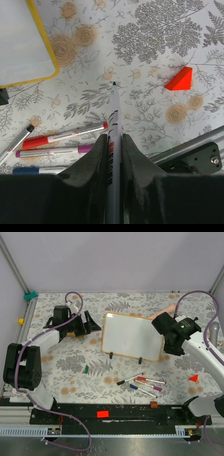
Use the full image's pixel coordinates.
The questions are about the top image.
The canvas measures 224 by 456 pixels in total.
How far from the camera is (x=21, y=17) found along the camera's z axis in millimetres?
197

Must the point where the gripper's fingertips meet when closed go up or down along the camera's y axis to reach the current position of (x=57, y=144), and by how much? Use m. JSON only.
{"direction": "down", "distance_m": 0.035}

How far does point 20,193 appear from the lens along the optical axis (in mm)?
32

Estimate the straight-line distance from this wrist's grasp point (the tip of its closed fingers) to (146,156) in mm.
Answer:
246

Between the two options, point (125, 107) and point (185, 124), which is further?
point (185, 124)

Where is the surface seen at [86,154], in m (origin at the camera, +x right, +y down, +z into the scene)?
(-0.013, 0.022, 0.104)

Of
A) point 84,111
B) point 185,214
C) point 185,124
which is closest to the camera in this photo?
point 185,214

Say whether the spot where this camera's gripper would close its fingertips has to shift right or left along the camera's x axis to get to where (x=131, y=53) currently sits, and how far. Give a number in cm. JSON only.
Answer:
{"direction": "right", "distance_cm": 2.8}

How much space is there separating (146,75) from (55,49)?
5.76 inches

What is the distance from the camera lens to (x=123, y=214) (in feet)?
0.311

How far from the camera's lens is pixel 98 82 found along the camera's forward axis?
320 mm

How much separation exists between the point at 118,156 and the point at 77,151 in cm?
23.3

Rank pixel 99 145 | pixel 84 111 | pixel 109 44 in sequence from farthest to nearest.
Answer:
pixel 84 111, pixel 109 44, pixel 99 145

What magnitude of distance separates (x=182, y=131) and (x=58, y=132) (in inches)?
8.80

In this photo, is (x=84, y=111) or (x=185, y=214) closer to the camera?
(x=185, y=214)

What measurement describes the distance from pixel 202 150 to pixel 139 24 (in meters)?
0.260

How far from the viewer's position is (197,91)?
352mm

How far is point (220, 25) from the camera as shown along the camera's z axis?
32.1 cm

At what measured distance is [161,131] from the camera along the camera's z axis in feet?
1.204

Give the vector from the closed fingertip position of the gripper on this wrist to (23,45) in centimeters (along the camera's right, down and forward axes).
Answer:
(-10.2, -9.4, 7.8)

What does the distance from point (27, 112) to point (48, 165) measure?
0.325 ft

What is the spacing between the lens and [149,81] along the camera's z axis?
1.091ft

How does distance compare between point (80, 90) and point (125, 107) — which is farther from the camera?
point (125, 107)

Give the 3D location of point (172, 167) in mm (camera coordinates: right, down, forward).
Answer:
(114, 105, 377)

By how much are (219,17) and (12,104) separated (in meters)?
0.351

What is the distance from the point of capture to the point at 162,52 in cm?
32.1

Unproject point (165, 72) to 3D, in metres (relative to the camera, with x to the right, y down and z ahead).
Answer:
(0.089, -0.064, 0.332)
